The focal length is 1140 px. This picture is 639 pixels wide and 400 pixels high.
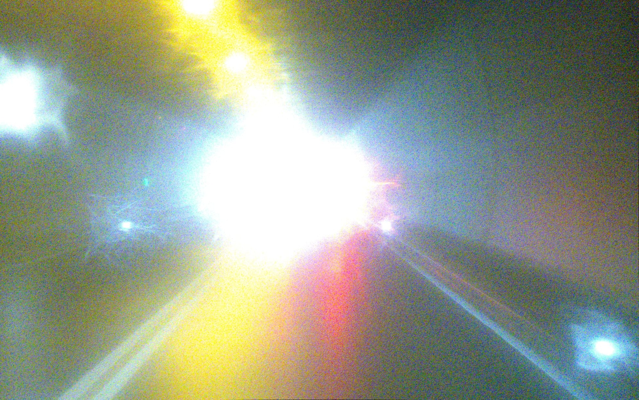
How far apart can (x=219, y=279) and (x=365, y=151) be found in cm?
1045

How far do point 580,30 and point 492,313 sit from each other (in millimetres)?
4559

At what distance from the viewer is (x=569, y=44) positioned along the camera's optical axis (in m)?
15.8

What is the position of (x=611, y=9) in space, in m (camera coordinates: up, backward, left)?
(2.20, -13.52, -3.49)

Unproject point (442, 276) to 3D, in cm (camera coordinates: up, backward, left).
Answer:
(-122, -1737, -191)

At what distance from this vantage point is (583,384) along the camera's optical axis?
8.34 metres

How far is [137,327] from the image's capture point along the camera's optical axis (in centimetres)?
1037

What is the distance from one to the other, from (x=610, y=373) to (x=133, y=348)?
4.14 metres

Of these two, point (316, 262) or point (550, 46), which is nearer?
point (550, 46)

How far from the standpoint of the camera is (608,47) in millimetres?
13927

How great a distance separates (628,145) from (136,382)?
6.98m

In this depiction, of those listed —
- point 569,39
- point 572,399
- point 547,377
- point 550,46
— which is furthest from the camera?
point 550,46

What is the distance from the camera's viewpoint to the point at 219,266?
18967 mm

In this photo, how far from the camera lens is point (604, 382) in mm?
8038

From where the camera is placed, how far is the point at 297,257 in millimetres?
26750

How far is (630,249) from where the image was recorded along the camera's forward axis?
12.9 m

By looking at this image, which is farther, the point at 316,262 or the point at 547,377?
the point at 316,262

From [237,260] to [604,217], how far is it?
8.30 m

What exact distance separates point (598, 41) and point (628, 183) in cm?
210

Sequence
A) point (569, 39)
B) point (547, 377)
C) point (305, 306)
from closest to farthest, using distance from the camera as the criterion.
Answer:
point (547, 377) < point (569, 39) < point (305, 306)

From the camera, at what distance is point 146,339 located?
10.6 meters

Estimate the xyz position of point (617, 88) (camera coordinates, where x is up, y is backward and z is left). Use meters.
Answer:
(1.30, -13.87, -3.65)
